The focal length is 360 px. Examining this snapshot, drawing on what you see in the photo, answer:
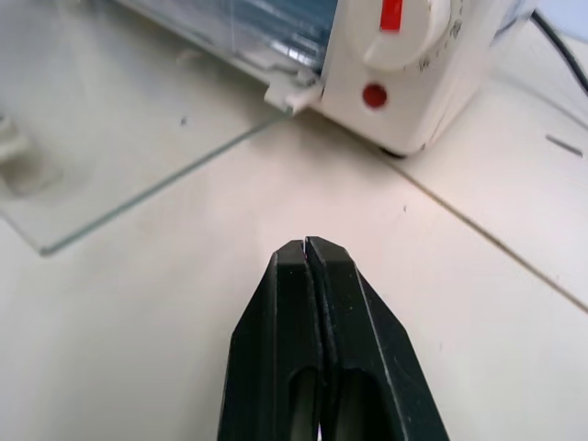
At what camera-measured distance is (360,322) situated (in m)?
0.06

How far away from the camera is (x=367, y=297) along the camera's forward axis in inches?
2.73

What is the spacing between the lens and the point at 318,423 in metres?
0.06

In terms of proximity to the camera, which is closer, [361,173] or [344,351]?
[344,351]

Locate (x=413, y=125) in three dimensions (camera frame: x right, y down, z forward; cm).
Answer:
(6.2, -4.7, 17.9)

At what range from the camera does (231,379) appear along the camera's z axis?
57 millimetres

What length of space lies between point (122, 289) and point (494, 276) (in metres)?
0.17

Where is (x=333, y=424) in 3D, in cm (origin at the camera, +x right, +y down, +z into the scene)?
(0.8, 3.6, 6.2)

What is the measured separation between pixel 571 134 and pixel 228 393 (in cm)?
30.8

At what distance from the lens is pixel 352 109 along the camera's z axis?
191 millimetres

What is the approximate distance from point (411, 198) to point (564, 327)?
0.09m

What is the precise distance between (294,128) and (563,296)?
166 millimetres

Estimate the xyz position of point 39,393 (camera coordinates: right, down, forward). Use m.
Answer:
(-0.081, 0.056, 0.116)

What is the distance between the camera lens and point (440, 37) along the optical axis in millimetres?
152

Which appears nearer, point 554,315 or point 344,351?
point 344,351

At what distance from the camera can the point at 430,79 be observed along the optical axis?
163mm

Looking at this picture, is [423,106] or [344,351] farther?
[423,106]

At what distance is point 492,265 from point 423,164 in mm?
72

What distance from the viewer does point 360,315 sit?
65mm

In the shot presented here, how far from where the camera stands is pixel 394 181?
0.20 m

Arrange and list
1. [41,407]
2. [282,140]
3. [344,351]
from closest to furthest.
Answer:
1. [344,351]
2. [41,407]
3. [282,140]

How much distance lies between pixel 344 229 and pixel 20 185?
153 millimetres

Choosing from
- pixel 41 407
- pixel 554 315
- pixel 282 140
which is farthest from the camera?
pixel 282 140
